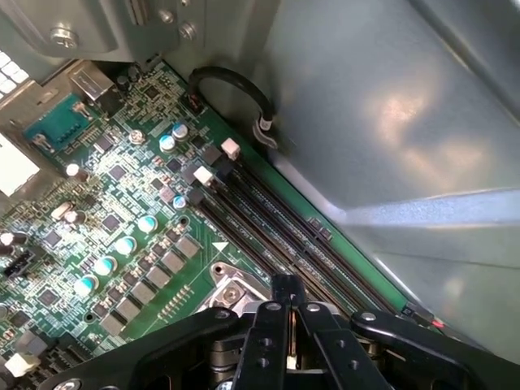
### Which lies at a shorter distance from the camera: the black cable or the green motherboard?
the black cable

